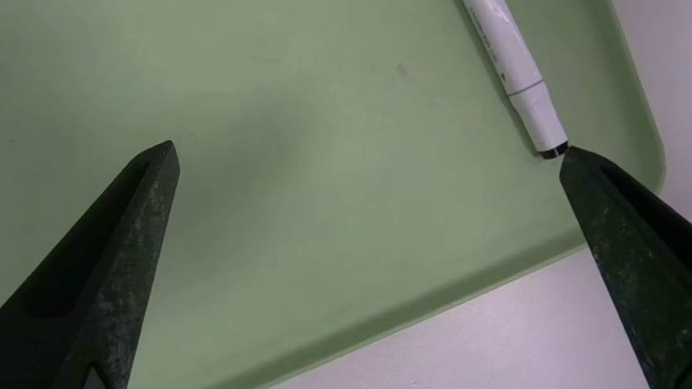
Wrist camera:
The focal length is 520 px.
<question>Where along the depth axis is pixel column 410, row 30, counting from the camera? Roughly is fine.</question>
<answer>25cm</answer>
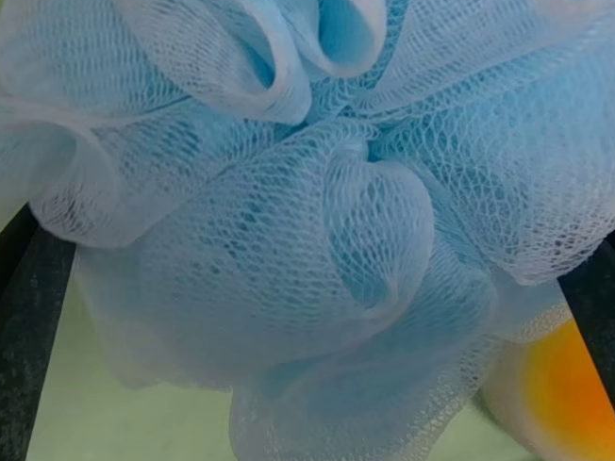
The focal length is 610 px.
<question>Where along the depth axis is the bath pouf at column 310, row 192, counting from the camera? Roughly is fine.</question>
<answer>8cm</answer>
